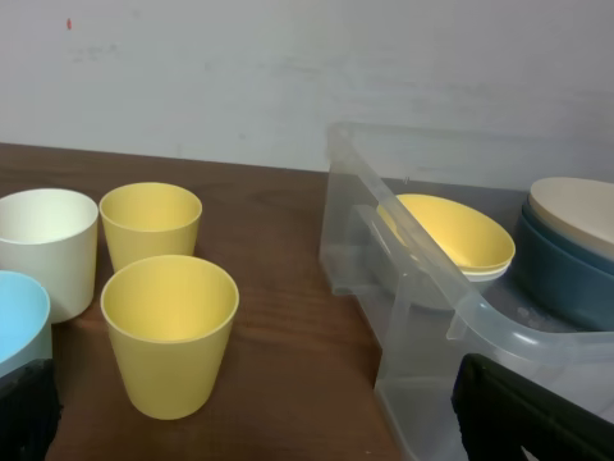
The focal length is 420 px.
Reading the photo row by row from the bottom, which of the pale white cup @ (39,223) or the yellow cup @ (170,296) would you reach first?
the yellow cup
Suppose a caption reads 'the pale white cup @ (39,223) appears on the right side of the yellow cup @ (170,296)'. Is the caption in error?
yes
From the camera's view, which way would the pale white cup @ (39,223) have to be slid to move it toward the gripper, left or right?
right
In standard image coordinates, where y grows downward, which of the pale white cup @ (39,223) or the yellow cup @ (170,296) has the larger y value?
the yellow cup
